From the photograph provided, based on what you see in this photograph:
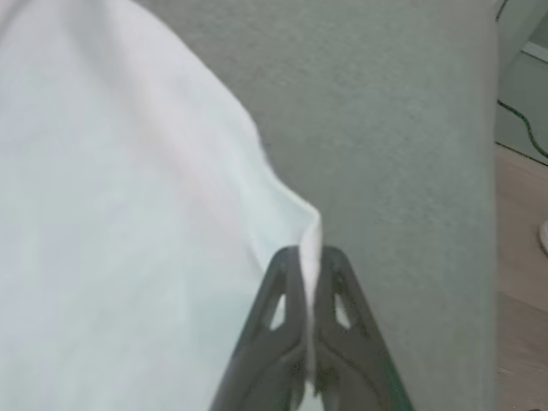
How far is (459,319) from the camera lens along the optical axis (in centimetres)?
15.5

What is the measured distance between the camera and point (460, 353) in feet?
0.48

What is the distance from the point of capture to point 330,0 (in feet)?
0.75

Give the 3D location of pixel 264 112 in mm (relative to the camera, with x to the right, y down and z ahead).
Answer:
(-3, -30, 170)

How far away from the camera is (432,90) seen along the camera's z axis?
0.707ft

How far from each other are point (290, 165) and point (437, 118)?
0.08 meters

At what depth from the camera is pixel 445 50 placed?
0.24 meters

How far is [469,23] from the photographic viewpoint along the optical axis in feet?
0.88

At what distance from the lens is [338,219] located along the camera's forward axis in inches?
6.14

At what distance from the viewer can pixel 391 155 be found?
0.18 meters

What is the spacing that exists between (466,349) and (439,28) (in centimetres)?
16.4

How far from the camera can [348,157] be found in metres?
0.17

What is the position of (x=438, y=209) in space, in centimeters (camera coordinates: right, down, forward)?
(5.8, 0.2, 17.7)

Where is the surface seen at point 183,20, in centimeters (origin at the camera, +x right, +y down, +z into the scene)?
(-3.1, -6.4, 18.2)

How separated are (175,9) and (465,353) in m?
0.15
